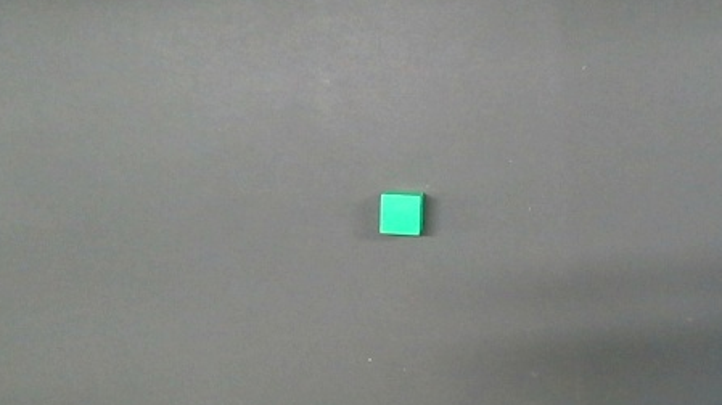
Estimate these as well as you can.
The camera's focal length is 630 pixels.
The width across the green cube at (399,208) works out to 4.0 cm.
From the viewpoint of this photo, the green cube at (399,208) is 56.8 cm away.
